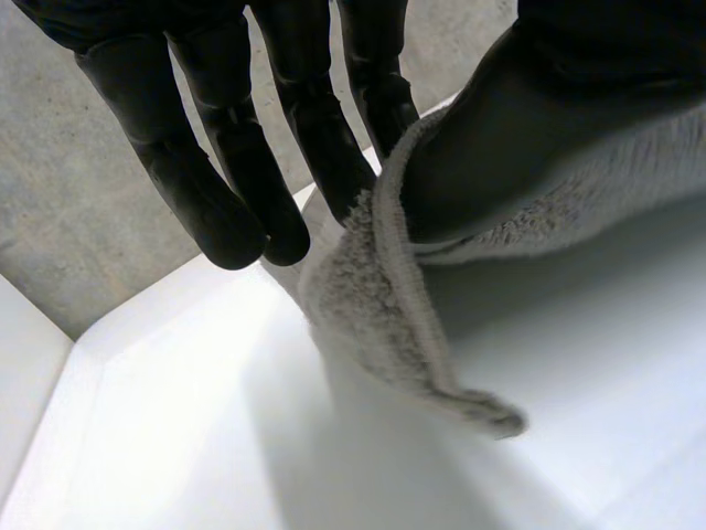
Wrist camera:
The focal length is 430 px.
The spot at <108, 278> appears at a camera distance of 571 mm.
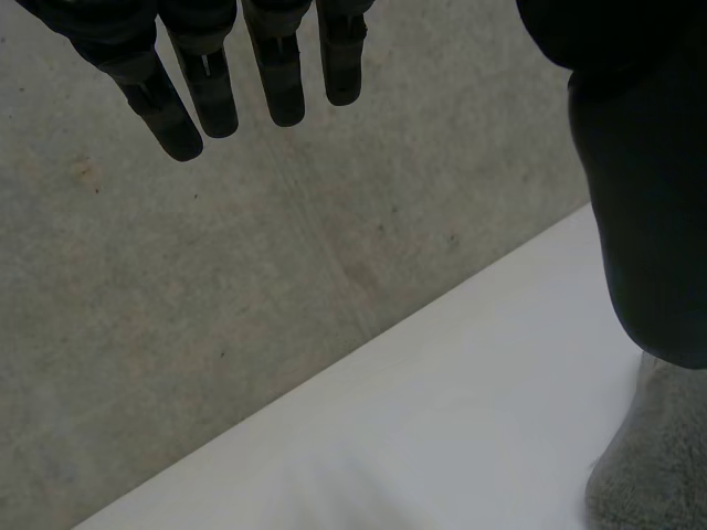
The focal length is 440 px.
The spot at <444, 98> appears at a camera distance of 750 mm.
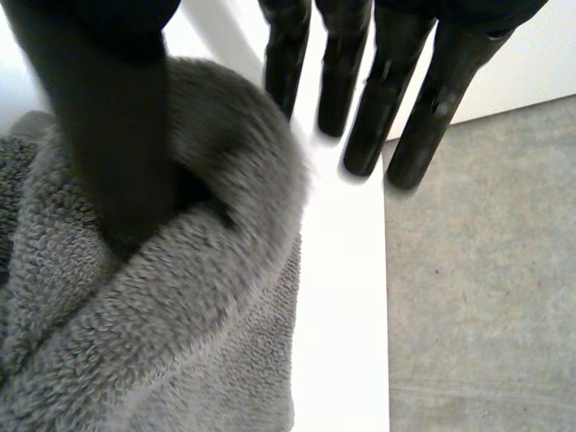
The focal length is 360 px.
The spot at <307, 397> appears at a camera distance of 353 mm.
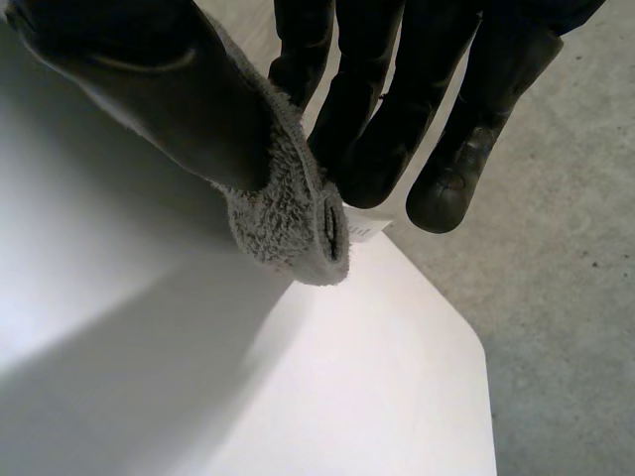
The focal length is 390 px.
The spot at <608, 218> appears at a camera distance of 556 mm.
